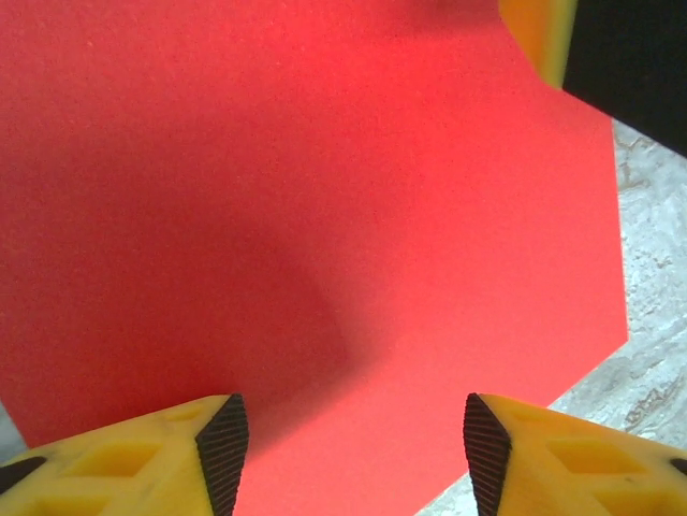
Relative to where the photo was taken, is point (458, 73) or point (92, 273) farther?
point (458, 73)

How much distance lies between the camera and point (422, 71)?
10.8 cm

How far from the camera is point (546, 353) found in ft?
0.490

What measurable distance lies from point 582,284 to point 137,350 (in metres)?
0.147

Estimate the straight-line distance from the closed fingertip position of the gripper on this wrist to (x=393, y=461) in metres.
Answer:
0.041

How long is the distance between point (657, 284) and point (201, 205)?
0.637 ft

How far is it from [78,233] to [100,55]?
0.033m

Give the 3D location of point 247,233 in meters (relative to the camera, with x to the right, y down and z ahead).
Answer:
(-0.023, -0.006, 0.095)

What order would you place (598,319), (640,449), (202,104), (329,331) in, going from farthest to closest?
(598,319), (329,331), (202,104), (640,449)

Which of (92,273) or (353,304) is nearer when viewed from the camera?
(92,273)

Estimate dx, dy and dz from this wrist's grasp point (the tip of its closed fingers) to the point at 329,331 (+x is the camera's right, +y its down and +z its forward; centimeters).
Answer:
(-0.6, -1.6, 1.5)

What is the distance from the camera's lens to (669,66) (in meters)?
0.061

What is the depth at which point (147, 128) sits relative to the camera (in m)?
0.083

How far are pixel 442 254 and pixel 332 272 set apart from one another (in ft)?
0.114

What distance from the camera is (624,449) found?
64mm

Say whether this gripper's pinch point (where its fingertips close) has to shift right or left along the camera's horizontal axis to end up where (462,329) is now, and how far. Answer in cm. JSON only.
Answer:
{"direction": "right", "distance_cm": 3.3}

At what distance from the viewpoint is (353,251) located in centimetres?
10.8

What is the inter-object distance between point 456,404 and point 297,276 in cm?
6.9

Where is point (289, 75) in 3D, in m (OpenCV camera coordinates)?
(-0.013, -0.040, 0.093)

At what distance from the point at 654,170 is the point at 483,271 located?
0.101m

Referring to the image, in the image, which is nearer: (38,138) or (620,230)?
(38,138)

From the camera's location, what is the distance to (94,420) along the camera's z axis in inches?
3.39

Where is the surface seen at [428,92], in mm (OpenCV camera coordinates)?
(21, -44, 110)

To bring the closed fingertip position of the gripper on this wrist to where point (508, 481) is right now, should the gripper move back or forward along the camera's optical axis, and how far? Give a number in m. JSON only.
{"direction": "back", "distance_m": 0.024}

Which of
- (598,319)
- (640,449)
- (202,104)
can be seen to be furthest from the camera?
(598,319)

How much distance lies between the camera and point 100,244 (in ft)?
0.270

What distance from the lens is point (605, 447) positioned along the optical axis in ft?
0.218
